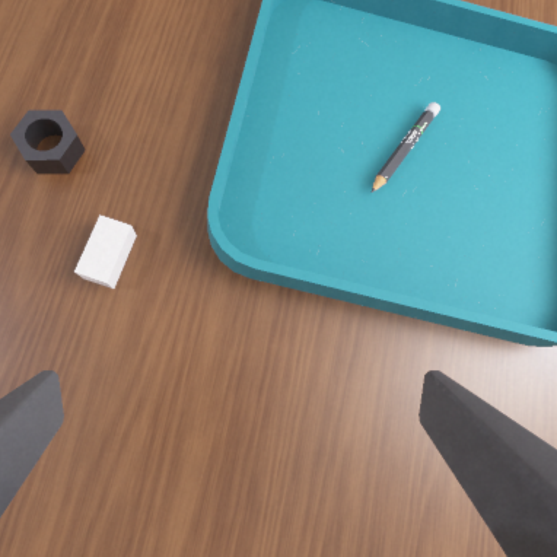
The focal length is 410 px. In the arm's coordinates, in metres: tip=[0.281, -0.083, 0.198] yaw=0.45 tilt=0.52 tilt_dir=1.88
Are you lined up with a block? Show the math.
Block: pixel (105, 252)
Spot straight below the gripper: (223, 382)
Error right in the image ≈ -0.078 m
Error up in the image ≈ 0.082 m
Image right, in the arm's axes = (cos(yaw), sin(yaw)) = (cos(0.45), sin(0.45)) = (0.900, 0.435)
Image up, in the arm's axes = (-sin(yaw), cos(yaw)) = (-0.435, 0.900)
Move = error right · image right + error up · image up = -0.078 · (0.900, 0.435) + 0.082 · (-0.435, 0.900) = (-0.106, 0.040) m
Goal = tip + move = (0.281, -0.083) + (-0.106, 0.040) = (0.175, -0.043) m
Length of the move = √((-0.106)² + 0.040²) = 0.113 m
Lined up (within 0.02 m)? 0.113 ≥ 0.02, so no
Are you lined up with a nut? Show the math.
Nut: pixel (38, 131)
Spot straight below the gripper: (223, 382)
Error right in the image ≈ -0.135 m
Error up in the image ≈ 0.174 m
Image right, in the arm's axes = (cos(yaw), sin(yaw)) = (cos(0.45), sin(0.45)) = (0.900, 0.435)
Image up, in the arm's axes = (-sin(yaw), cos(yaw)) = (-0.435, 0.900)
Move = error right · image right + error up · image up = -0.135 · (0.900, 0.435) + 0.174 · (-0.435, 0.900) = (-0.197, 0.098) m
Goal = tip + move = (0.281, -0.083) + (-0.197, 0.098) = (0.084, 0.015) m
Length of the move = √((-0.197)² + 0.098²) = 0.220 m
Lined up (within 0.02 m)? 0.220 ≥ 0.02, so no
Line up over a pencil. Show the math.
Pencil: pixel (406, 145)
Spot straight below the gripper: (223, 382)
Error right in the image ≈ 0.138 m
Error up in the image ≈ 0.177 m
Image right, in the arm's axes = (cos(yaw), sin(yaw)) = (cos(0.45), sin(0.45)) = (0.900, 0.435)
Image up, in the arm's axes = (-sin(yaw), cos(yaw)) = (-0.435, 0.900)
Move = error right · image right + error up · image up = 0.138 · (0.900, 0.435) + 0.177 · (-0.435, 0.900) = (0.047, 0.219) m
Goal = tip + move = (0.281, -0.083) + (0.047, 0.219) = (0.328, 0.136) m
Length of the move = √(0.047² + 0.219²) = 0.224 m
Lined up before moving (within 0.02 m)? 0.224 ≥ 0.02, so no
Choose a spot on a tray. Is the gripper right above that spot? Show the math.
Tray: pixel (460, 193)
Spot straight below the gripper: (223, 382)
Error right in the image ≈ 0.183 m
Error up in the image ≈ 0.142 m
Image right, in the arm's axes = (cos(yaw), sin(yaw)) = (cos(0.45), sin(0.45)) = (0.900, 0.435)
Image up, in the arm's axes = (-sin(yaw), cos(yaw)) = (-0.435, 0.900)
Move = error right · image right + error up · image up = 0.183 · (0.900, 0.435) + 0.142 · (-0.435, 0.900) = (0.103, 0.207) m
Goal = tip + move = (0.281, -0.083) + (0.103, 0.207) = (0.384, 0.124) m
Length of the move = √(0.103² + 0.207²) = 0.231 m
Lined up (within 0.02 m)? 0.231 ≥ 0.02, so no
